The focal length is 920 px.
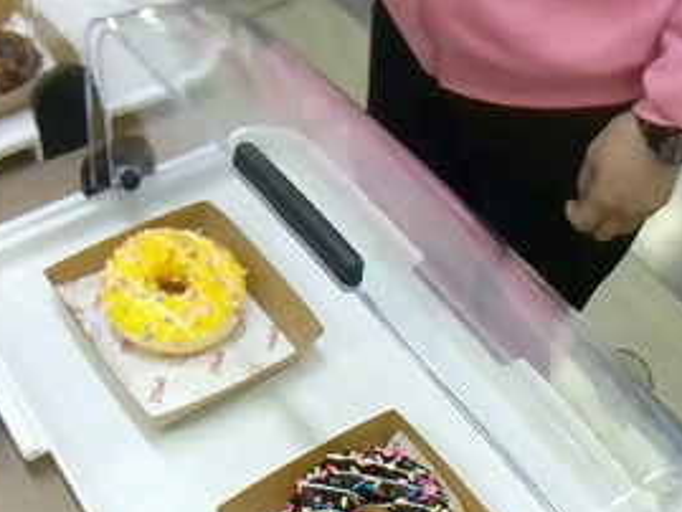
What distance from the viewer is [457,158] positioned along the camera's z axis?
961 millimetres

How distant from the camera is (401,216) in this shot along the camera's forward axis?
1.558 feet

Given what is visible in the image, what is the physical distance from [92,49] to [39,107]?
0.11 m

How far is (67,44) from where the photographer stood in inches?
30.02

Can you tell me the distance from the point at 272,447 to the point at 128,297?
132 millimetres

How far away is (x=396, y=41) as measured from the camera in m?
0.95

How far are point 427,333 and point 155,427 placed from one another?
0.665 feet

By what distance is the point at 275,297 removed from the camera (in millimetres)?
605

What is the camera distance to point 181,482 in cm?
52.1

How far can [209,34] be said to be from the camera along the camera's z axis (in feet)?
1.83

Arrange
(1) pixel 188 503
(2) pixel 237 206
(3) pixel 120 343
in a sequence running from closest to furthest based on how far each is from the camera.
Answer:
(1) pixel 188 503 → (3) pixel 120 343 → (2) pixel 237 206

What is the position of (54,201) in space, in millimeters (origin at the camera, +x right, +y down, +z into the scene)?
(-216, -44, 673)

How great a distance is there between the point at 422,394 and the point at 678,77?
0.31 m

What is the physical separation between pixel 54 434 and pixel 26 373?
51 millimetres

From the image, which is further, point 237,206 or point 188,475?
point 237,206

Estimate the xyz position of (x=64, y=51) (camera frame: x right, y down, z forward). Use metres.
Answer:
(-0.236, -0.181, 0.762)

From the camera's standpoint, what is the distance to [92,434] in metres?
0.53

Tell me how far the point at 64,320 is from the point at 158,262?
0.244ft

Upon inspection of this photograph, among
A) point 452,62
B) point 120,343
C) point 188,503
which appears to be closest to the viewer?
point 188,503

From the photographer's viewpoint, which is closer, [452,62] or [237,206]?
[237,206]

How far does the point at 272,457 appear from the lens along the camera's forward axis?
541 mm

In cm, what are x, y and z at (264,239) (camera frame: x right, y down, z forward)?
(-5.4, -1.2, 65.9)

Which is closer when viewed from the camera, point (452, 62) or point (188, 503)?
point (188, 503)
